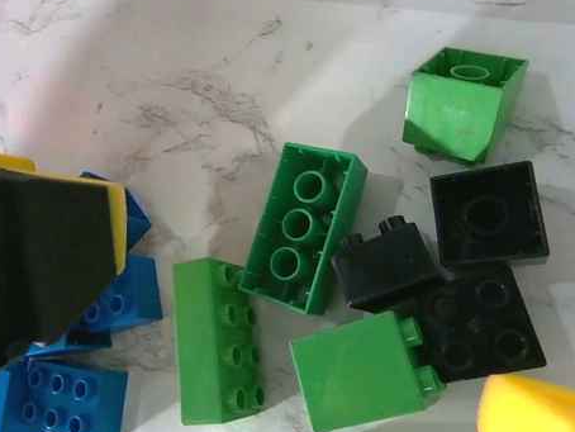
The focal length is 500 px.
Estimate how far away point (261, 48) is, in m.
0.254
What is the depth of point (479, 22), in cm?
20.1
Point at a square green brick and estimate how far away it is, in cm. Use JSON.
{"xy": [360, 374], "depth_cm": 16.2}
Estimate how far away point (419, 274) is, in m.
0.160
